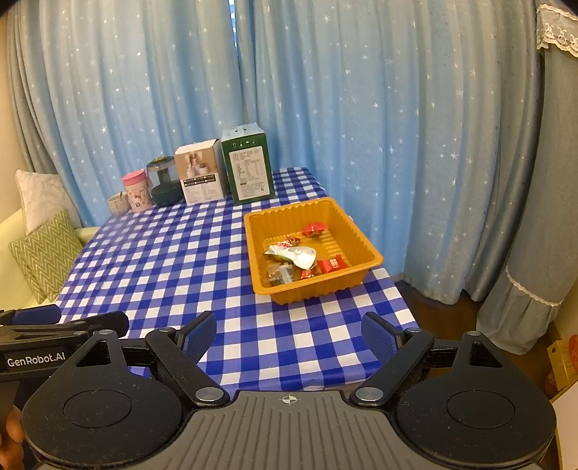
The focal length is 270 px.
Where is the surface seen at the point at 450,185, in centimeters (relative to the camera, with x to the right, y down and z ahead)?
(66.8, -21.2, 97.7)

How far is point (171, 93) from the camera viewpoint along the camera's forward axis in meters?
0.94

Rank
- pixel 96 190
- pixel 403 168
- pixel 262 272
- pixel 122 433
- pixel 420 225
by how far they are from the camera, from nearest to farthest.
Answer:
pixel 122 433 < pixel 262 272 < pixel 403 168 < pixel 420 225 < pixel 96 190

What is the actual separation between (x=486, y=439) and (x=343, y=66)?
104.9cm

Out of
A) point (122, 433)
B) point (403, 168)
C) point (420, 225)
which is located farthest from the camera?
point (420, 225)

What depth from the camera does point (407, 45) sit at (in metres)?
0.77

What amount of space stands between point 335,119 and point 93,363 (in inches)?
41.50

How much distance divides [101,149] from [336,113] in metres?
1.12

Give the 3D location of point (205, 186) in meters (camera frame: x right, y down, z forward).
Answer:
(-0.267, -0.159, 0.843)

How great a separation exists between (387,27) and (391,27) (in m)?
0.02

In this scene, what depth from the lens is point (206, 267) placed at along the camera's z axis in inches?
22.55

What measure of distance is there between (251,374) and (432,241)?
1.09 meters

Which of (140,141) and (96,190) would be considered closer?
(140,141)

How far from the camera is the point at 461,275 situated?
1152 mm

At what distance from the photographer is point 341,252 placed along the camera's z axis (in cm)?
56.0

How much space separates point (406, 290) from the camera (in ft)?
4.58

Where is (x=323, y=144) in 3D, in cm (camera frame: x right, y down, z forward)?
(13.3, -35.6, 102.9)

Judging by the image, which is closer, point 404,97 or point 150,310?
point 150,310

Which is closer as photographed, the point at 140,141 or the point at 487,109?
the point at 487,109

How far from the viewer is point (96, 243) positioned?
28.73 inches

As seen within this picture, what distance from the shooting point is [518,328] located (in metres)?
0.88

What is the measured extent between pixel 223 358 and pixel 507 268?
1.23 m

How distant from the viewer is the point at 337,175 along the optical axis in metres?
1.10
